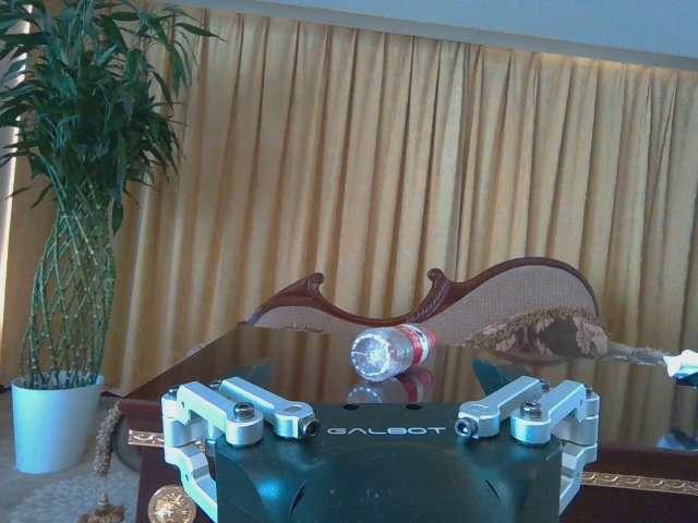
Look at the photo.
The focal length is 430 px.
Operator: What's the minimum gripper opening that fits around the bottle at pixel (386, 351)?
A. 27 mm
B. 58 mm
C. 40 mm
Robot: B
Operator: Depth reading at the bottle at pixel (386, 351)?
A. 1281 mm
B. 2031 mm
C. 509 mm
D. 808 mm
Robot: C
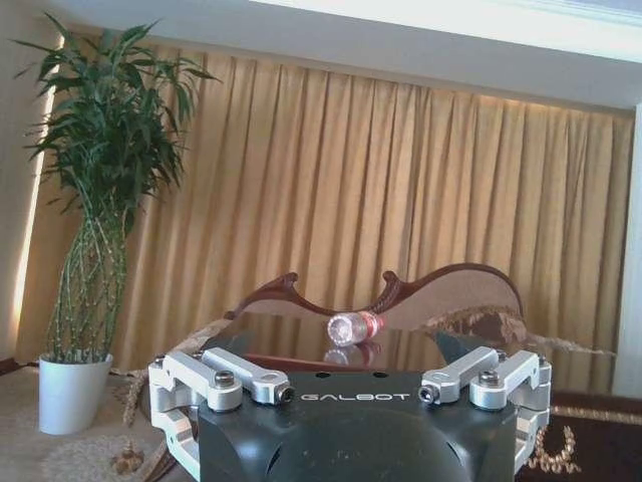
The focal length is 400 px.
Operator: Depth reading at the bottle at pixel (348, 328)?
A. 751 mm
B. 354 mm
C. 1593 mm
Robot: A
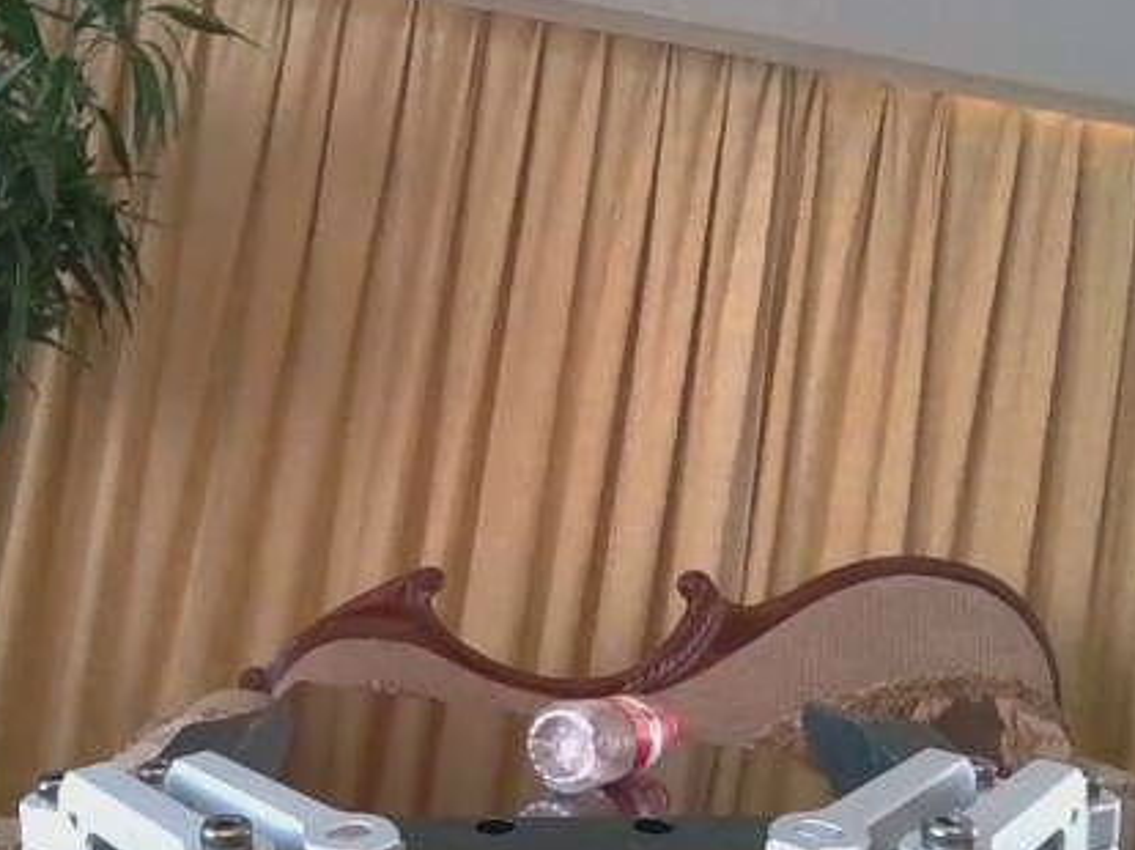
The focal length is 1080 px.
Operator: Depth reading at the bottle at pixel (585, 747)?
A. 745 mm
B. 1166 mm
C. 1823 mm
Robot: A
